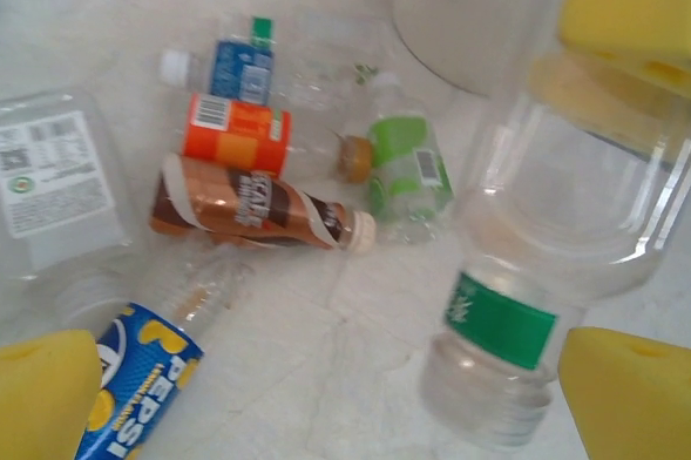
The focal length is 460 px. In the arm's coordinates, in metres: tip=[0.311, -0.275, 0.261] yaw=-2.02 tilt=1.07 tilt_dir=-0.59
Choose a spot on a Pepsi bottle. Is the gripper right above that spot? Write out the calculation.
Pepsi bottle: at (146, 400)
Where the gripper would land: (231, 446)
Gap right in the picture ≈ -0.050 m
Gap up in the picture ≈ 0.017 m
Picture right, in the arm's axes = (cos(yaw), sin(yaw)) = (cos(-2.02), sin(-2.02)) = (-0.434, -0.901)
Picture up, in the arm's axes = (-sin(yaw), cos(yaw)) = (0.901, -0.434)
Move = gap right × picture right + gap up × picture up = -0.050 × (-0.434, -0.901) + 0.017 × (0.901, -0.434) = (0.037, 0.038) m
New position = tip + move = (0.311, -0.275) + (0.037, 0.038) = (0.348, -0.237) m
Length of the move = √(0.037² + 0.038²) = 0.053 m
Lined up (within 0.02 m)? 0.053 ≥ 0.02, so no
